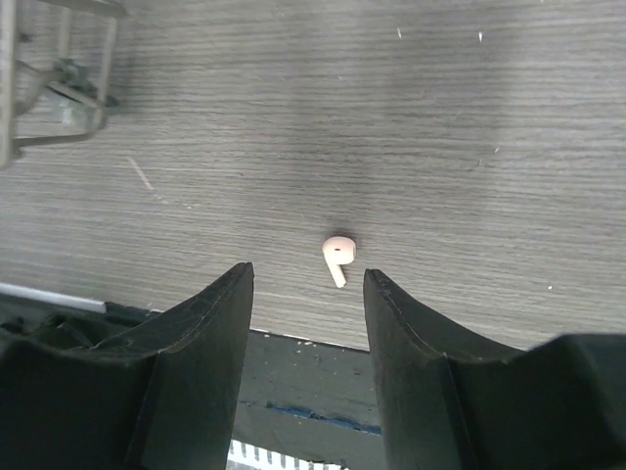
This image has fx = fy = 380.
Would lining up on the earbud mean heading right?
Answer: yes
How far ahead of the fingertips is the earbud, measured along the gripper's pointing direction? Round it.
Answer: about 4cm
